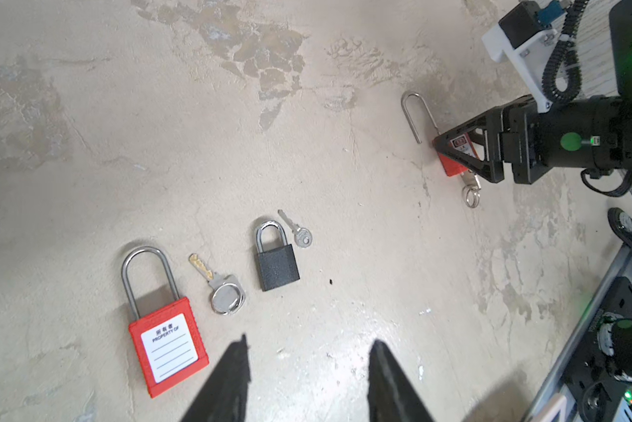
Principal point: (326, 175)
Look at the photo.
Question: What are the components, in millimetres, of the vector that starts at the fingertips and ends at the small key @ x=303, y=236? Use camera axes x right, y down, z forward.
Answer: (-5, 5, 207)

